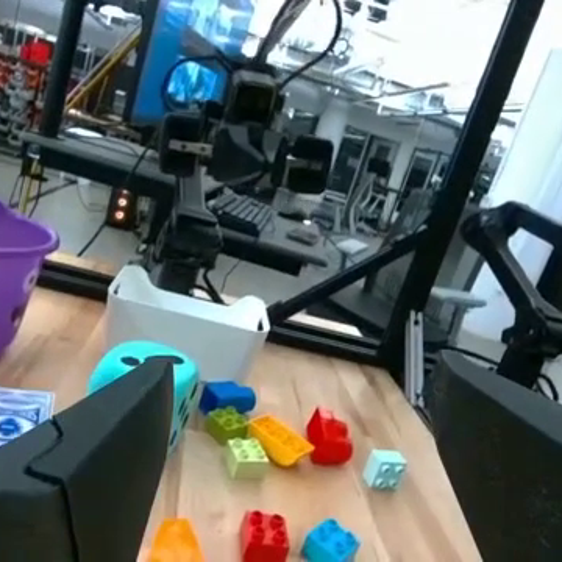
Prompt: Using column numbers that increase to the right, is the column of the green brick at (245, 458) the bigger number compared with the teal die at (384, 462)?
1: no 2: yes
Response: 1

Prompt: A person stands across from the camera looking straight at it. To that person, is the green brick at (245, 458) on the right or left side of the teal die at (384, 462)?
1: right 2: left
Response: 1

